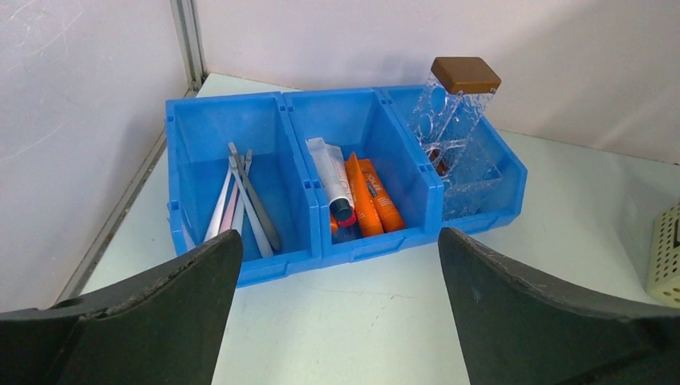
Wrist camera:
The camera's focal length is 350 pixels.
- How much jaw opening does the brown lid at column 466, row 75 require?
- 3.2 inches.
- Determine whether the blue bin at column 343, row 115 or the brown lid at column 466, row 75 is closer to the camera.
- The brown lid.
- Q: distance between the blue bin at column 343, row 115 and the brown lid at column 466, row 75?
- 7.7 inches.
